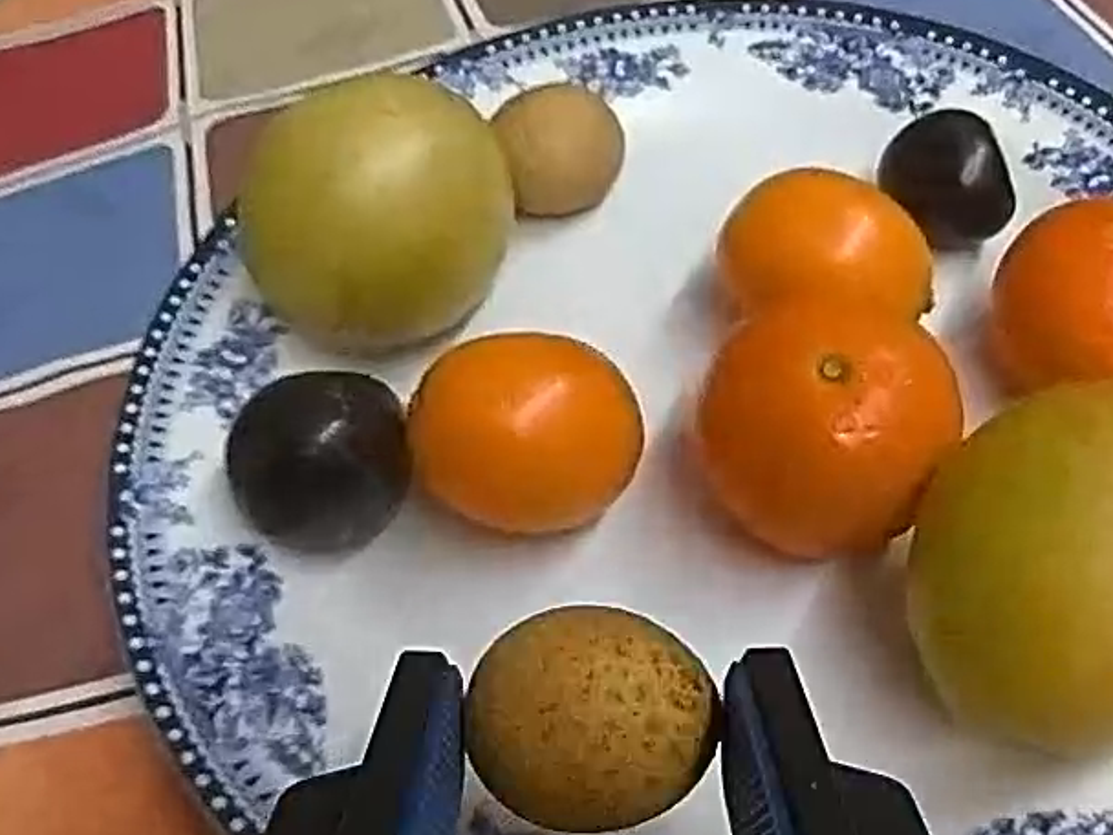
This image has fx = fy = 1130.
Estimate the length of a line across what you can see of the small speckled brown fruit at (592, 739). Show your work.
True size ≈ 2.5 cm
Opposite edges: (592, 607), (592, 834)
Size in the image = 834 - 607 = 227 px
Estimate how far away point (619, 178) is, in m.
0.23
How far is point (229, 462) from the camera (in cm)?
17.2
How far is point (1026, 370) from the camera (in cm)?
17.7
